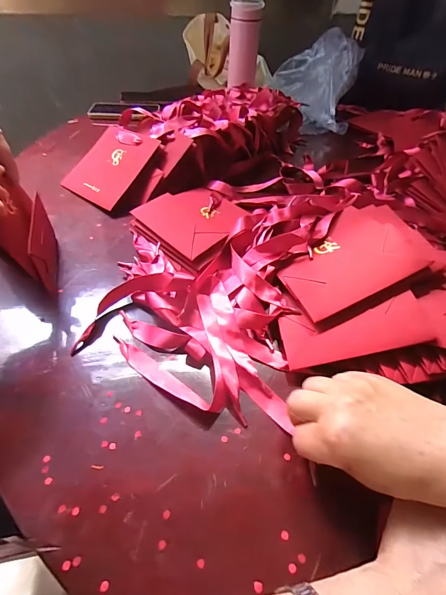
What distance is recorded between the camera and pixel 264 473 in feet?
0.902

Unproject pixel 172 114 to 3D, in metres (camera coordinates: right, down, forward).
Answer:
(-0.094, -0.343, 0.610)

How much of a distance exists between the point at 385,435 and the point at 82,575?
0.223 meters

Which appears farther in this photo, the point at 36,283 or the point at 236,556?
the point at 36,283

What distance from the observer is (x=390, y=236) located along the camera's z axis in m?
0.366

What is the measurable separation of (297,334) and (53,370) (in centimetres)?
24.8

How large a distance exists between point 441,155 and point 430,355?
0.402m

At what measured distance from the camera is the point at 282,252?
15.87 inches

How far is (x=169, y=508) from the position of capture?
256mm

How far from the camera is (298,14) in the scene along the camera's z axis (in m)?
1.067

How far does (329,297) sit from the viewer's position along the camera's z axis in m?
0.342

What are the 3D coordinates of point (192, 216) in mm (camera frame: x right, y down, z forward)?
(-44, -118, 478)

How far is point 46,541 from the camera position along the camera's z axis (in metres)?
0.237

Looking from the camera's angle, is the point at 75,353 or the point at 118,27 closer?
the point at 75,353

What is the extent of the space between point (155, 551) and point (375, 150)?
32.37 inches

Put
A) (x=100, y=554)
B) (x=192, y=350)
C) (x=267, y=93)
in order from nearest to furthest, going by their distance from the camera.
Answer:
(x=100, y=554) → (x=192, y=350) → (x=267, y=93)

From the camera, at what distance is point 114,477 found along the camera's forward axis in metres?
0.267

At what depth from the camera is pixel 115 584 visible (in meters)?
0.225

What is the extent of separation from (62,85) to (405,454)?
128.7cm

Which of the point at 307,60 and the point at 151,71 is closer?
the point at 307,60

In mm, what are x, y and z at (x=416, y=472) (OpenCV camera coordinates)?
(117, 106, 202)

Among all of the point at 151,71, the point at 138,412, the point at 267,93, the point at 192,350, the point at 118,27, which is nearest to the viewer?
the point at 138,412

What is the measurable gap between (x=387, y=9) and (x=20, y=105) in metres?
1.079
